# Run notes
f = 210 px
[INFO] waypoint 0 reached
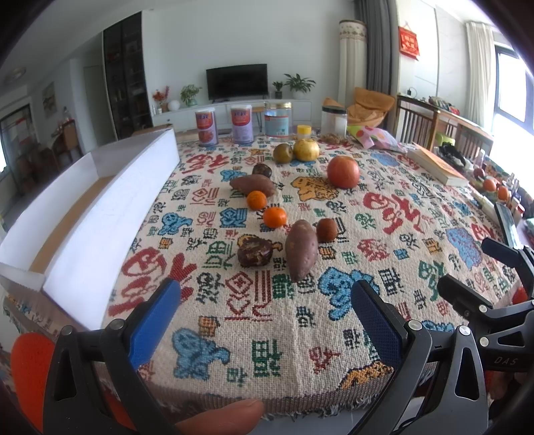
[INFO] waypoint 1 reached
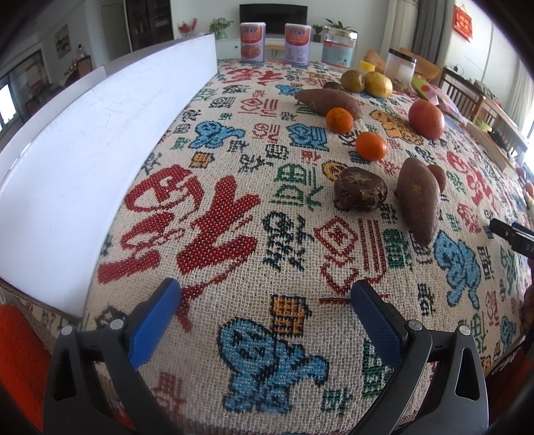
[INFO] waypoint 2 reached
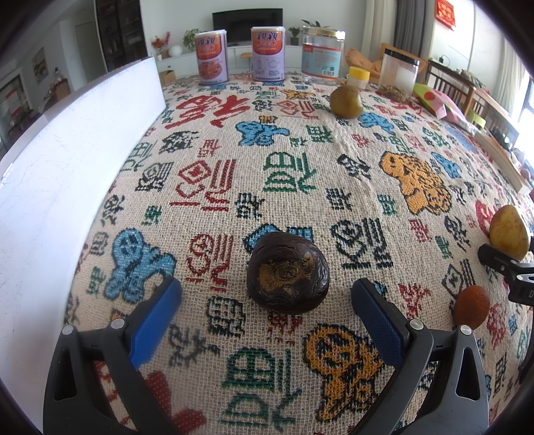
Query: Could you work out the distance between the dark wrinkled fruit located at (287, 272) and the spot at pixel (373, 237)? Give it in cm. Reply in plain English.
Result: That's roughly 8 cm.
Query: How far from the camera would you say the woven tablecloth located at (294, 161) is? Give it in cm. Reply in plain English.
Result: About 18 cm from the camera.
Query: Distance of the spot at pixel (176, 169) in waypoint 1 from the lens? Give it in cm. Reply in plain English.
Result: Approximately 17 cm.
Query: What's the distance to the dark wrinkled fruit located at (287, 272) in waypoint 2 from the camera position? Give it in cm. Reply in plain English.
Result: Estimated at 9 cm.
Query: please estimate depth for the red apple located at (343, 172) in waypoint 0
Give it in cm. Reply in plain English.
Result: Somewhere near 35 cm.
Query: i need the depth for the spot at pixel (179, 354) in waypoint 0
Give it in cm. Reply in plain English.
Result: Roughly 16 cm from the viewpoint.
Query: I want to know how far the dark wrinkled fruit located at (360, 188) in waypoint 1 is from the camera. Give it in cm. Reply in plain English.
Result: 12 cm, roughly.
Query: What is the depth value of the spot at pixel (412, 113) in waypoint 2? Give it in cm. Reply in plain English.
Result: That's 29 cm.
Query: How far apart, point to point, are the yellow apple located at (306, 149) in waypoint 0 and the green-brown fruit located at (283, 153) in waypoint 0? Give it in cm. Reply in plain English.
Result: About 6 cm, straight-line.
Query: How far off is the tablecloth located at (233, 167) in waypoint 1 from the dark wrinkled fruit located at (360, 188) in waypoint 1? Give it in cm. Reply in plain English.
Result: Close to 10 cm.
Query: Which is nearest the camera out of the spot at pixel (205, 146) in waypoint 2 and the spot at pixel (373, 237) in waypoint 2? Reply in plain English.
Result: I'd say the spot at pixel (373, 237) in waypoint 2.
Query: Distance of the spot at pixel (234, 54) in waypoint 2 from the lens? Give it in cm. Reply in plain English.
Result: I'd estimate 188 cm.
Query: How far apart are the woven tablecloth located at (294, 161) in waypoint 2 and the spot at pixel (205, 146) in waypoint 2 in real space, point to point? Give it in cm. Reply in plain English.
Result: Roughly 9 cm in a straight line.
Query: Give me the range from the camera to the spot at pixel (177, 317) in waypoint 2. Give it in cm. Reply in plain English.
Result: About 10 cm from the camera.
